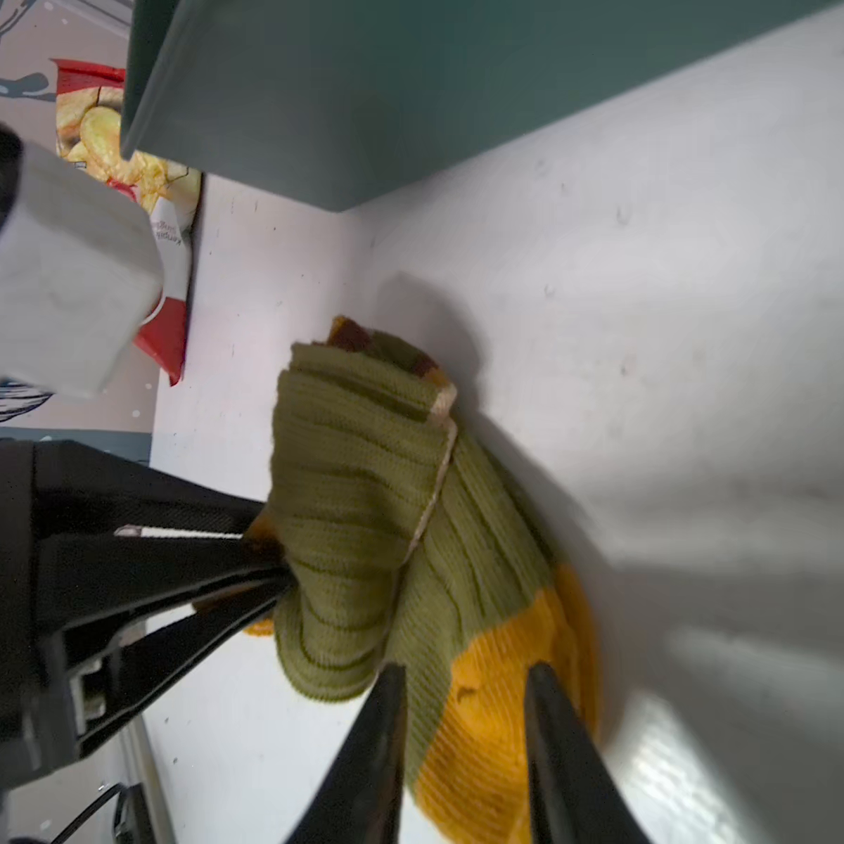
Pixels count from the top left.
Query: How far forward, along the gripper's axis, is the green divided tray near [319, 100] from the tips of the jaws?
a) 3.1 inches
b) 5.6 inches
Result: a
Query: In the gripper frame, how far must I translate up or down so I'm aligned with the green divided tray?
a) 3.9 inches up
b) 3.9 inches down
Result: a
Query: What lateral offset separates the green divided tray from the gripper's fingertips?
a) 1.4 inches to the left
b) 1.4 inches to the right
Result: a
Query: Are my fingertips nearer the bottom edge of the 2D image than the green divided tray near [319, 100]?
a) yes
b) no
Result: a
